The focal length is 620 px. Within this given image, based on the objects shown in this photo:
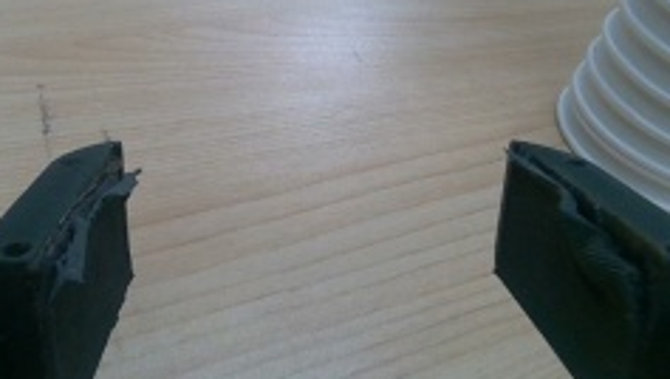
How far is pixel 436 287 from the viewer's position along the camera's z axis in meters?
0.206

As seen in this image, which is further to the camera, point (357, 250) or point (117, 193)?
point (357, 250)

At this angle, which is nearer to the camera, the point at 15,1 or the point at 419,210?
the point at 419,210

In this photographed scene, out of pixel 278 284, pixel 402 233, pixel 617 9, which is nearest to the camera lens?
pixel 278 284

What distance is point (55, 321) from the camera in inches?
2.63

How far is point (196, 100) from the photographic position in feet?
0.796

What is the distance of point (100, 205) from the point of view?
0.080m

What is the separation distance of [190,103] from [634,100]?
0.165 metres

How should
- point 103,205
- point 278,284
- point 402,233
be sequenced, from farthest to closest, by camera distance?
point 402,233
point 278,284
point 103,205

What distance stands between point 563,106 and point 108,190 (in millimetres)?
232

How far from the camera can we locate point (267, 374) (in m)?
0.172

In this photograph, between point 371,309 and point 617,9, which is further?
point 617,9

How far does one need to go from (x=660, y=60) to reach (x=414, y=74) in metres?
0.096

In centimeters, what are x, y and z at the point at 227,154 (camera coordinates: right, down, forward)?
(-4.0, -1.3, 22.6)

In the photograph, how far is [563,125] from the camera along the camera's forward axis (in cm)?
27.1

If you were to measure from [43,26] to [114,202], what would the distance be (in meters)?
0.208

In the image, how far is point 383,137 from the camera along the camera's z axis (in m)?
0.250

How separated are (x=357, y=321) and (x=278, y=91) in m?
0.109

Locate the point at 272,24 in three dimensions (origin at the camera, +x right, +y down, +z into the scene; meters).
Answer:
(-0.030, -0.080, 0.290)

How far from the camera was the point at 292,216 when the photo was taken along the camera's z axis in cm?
21.3

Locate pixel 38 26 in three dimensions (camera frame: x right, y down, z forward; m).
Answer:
(-0.132, -0.072, 0.253)

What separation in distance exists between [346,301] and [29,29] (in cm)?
18.2

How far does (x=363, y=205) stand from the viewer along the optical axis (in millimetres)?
223
